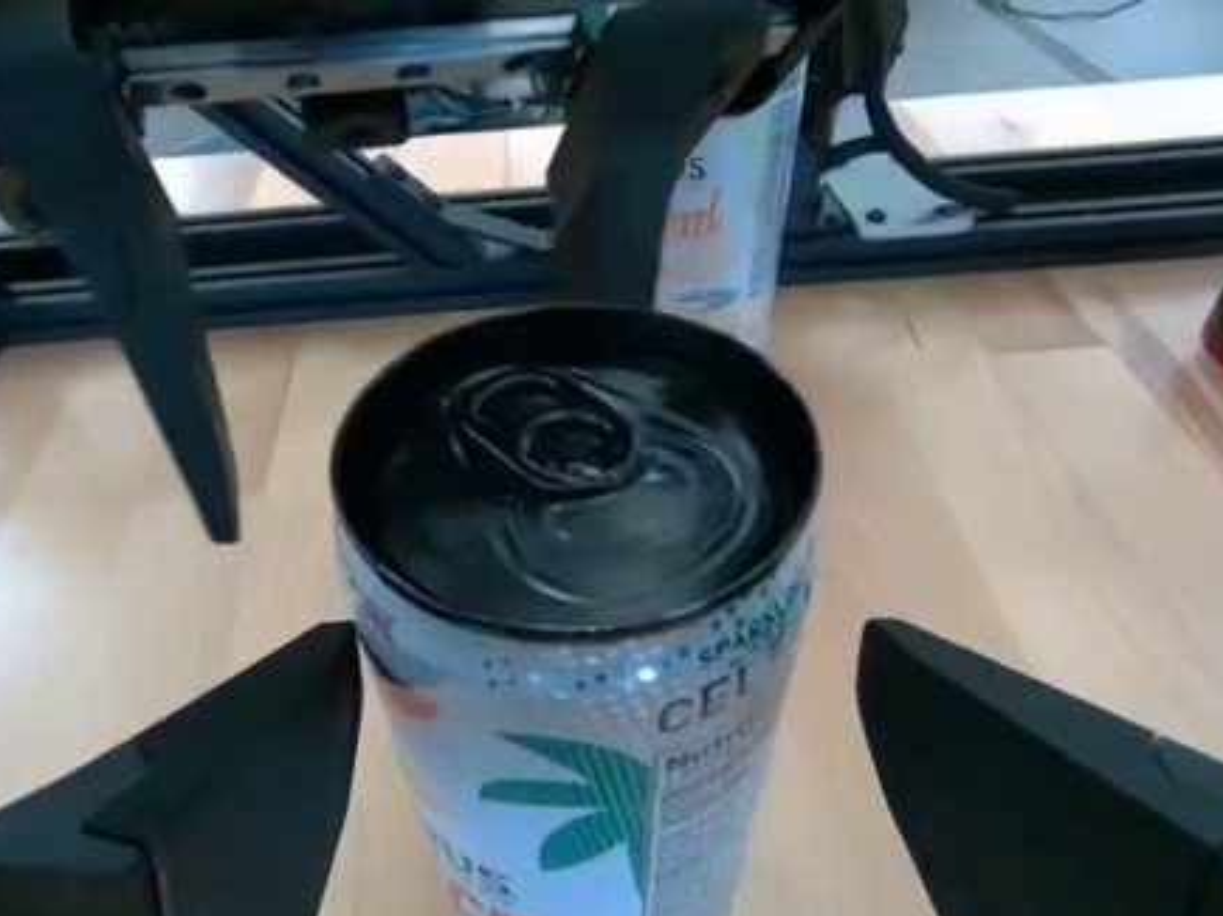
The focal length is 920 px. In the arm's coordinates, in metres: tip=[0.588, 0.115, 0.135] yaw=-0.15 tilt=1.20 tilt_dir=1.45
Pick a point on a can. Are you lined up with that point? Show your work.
Can: pixel (570, 649)
Spot straight below the gripper: (611, 661)
Error right in the image: about -0.005 m
Error up in the image: about -0.013 m
Image right, in the arm's axes = (cos(yaw), sin(yaw)) = (cos(-0.15), sin(-0.15)) = (0.989, -0.149)
Image up, in the arm's axes = (-sin(yaw), cos(yaw)) = (0.149, 0.989)
Move = error right * image right + error up * image up = -0.005 * (0.989, -0.149) + (-0.013) * (0.149, 0.989) = (-0.007, -0.012) m
New position = tip + move = (0.588, 0.115) + (-0.007, -0.012) = (0.581, 0.103) m
Distance to move = sqrt((-0.007)^2 + (-0.012)^2) = 0.014 m
Lined up (within 0.02 m)? 0.014 < 0.02, so yes
